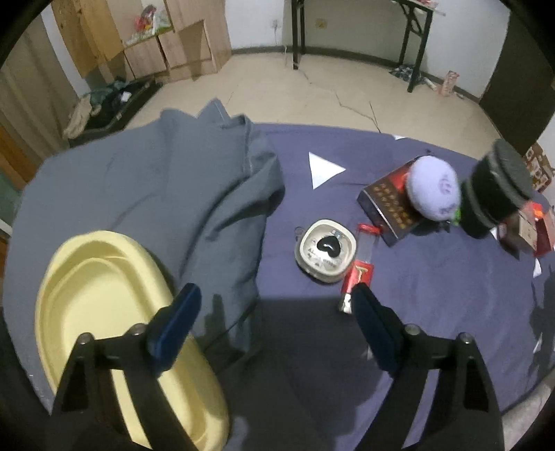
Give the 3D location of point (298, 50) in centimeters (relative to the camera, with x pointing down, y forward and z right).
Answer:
(-146.5, 125.8, 19.4)

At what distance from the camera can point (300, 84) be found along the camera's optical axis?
3.467 ft

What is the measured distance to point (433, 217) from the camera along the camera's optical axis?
14.0 centimetres

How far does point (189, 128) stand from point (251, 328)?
18.7 cm

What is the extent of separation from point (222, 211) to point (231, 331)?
0.087 meters

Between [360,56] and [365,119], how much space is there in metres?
0.970

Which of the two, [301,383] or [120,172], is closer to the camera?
[301,383]

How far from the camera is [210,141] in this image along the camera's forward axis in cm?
16.9

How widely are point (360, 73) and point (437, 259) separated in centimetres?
158.7

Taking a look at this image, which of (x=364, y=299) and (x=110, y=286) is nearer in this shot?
(x=364, y=299)

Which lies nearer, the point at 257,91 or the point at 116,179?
the point at 116,179

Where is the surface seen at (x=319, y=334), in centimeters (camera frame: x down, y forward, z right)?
(8.1, 15.1, 3.5)

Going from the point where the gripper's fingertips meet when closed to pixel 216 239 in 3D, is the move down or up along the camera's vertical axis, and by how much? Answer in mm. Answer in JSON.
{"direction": "up", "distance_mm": 29}

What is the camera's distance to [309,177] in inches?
7.71

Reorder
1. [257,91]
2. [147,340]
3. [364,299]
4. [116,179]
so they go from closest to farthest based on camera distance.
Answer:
[147,340] → [364,299] → [116,179] → [257,91]

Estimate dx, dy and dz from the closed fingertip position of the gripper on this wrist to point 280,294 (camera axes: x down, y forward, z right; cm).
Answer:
(1.5, 3.4, 0.5)

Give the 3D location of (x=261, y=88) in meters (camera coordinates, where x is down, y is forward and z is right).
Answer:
(-0.840, 1.055, -0.079)

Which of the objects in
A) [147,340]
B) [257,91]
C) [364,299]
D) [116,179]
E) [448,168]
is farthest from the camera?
[257,91]

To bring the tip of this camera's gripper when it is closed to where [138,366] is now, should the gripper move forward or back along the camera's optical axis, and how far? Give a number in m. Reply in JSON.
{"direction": "back", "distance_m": 0.082}

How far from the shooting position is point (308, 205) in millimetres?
187

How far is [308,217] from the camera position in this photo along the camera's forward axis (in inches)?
7.23

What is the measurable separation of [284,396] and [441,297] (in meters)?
0.163

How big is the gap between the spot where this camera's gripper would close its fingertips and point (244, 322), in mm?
43

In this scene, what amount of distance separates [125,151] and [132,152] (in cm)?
1.9

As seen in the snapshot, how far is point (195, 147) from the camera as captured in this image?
169 millimetres

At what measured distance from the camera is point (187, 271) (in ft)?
0.494

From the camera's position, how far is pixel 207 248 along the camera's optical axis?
151mm
